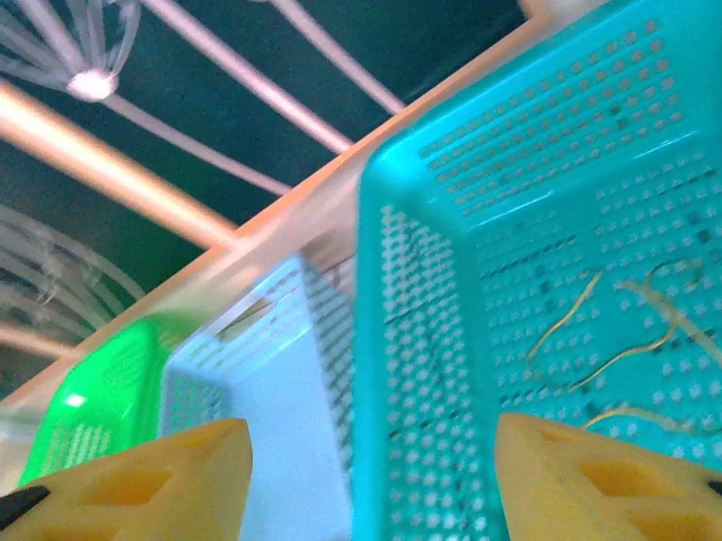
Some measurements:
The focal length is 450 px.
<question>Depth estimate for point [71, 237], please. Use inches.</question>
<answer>Roughly 17.2 in.</answer>
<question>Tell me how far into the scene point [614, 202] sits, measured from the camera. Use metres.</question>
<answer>Roughly 0.318 m.</answer>
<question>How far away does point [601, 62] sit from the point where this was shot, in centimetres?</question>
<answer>Roughly 28.1 cm.</answer>
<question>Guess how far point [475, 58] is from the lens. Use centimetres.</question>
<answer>Roughly 31.9 cm.</answer>
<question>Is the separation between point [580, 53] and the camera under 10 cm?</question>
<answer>No.</answer>
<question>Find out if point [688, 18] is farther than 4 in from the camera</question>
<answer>Yes.</answer>
